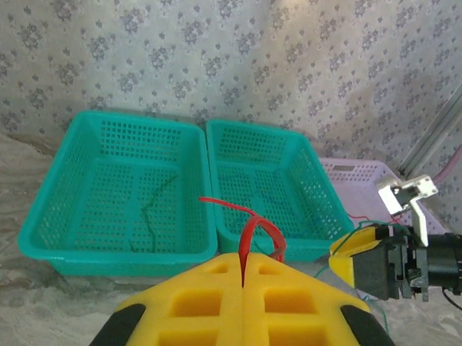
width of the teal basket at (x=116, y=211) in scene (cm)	26.0
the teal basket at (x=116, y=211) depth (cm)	59.0
